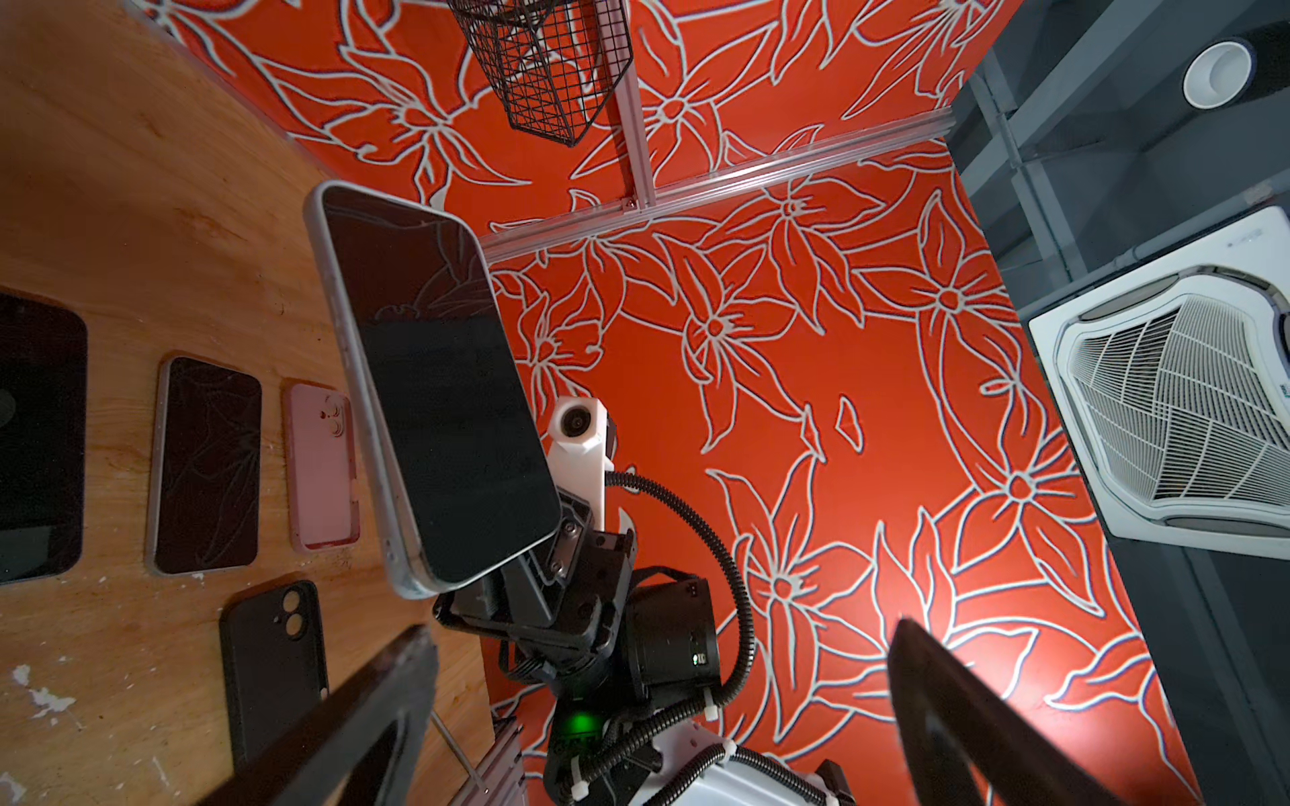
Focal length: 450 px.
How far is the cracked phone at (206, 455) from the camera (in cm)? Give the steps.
Physical size ≈ 14.6 cm
Endpoints: (201, 572), (211, 363)
Apparent size = √((211 - 201)² + (572 - 363)²) = 209 px
Distance = focal length · physical size / apparent size = 450 · 14.6 / 209 = 31.4 cm
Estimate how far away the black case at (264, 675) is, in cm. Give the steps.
Physical size ≈ 7.8 cm
Endpoints: (225, 679), (325, 669)
Apparent size = √((325 - 225)² + (679 - 669)²) = 100 px
Distance = focal length · physical size / apparent size = 450 · 7.8 / 100 = 35.1 cm
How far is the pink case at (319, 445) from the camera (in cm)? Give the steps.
Physical size ≈ 15.1 cm
Endpoints: (316, 385), (326, 548)
Apparent size = √((326 - 316)² + (548 - 385)²) = 163 px
Distance = focal length · physical size / apparent size = 450 · 15.1 / 163 = 41.7 cm
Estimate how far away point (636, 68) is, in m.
0.569
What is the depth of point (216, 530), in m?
0.333
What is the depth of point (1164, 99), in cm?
212.5
